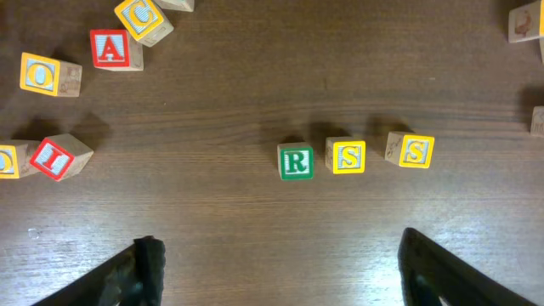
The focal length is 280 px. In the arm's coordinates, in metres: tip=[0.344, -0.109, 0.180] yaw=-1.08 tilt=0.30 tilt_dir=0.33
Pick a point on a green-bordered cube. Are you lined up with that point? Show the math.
Green-bordered cube: pixel (295, 153)
Spot straight below the gripper: (262, 156)
Gap right in the picture ≈ 0.030 m
Gap up in the picture ≈ 0.009 m
Picture right, in the arm's axes = (cos(yaw), sin(yaw)) = (cos(-1.08), sin(-1.08)) = (0.471, -0.882)
Picture up, in the arm's axes = (-sin(yaw), cos(yaw)) = (0.882, 0.471)
Move = gap right × picture right + gap up × picture up = 0.030 × (0.471, -0.882) + 0.009 × (0.882, 0.471) = (0.022, -0.022) m
New position = tip + move = (0.344, -0.109) + (0.022, -0.022) = (0.366, -0.131) m
Length of the move = √(0.022² + (-0.022)²) = 0.031 m
Lined up (within 0.02 m)? 0.031 ≥ 0.02, so no
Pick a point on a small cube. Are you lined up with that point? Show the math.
Small cube: pixel (63, 154)
Spot straight below the gripper: (262, 156)
Gap right in the picture ≈ -0.177 m
Gap up in the picture ≈ 0.007 m
Picture right, in the arm's axes = (cos(yaw), sin(yaw)) = (cos(-1.08), sin(-1.08)) = (0.471, -0.882)
Picture up, in the arm's axes = (-sin(yaw), cos(yaw)) = (0.882, 0.471)
Move = gap right × picture right + gap up × picture up = -0.177 × (0.471, -0.882) + 0.007 × (0.882, 0.471) = (-0.077, 0.159) m
New position = tip + move = (0.344, -0.109) + (-0.077, 0.159) = (0.267, 0.050) m
Length of the move = √((-0.077)² + 0.159²) = 0.177 m
Lined up (within 0.02 m)? 0.177 ≥ 0.02, so no
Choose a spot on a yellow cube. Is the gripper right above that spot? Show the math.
Yellow cube: pixel (409, 150)
Spot straight below the gripper: (262, 156)
Gap right in the picture ≈ 0.138 m
Gap up in the picture ≈ 0.011 m
Picture right, in the arm's axes = (cos(yaw), sin(yaw)) = (cos(-1.08), sin(-1.08)) = (0.471, -0.882)
Picture up, in the arm's axes = (-sin(yaw), cos(yaw)) = (0.882, 0.471)
Move = gap right × picture right + gap up × picture up = 0.138 × (0.471, -0.882) + 0.011 × (0.882, 0.471) = (0.075, -0.117) m
New position = tip + move = (0.344, -0.109) + (0.075, -0.117) = (0.419, -0.226) m
Length of the move = √(0.075² + (-0.117)²) = 0.139 m
Lined up (within 0.02 m)? 0.139 ≥ 0.02, so no
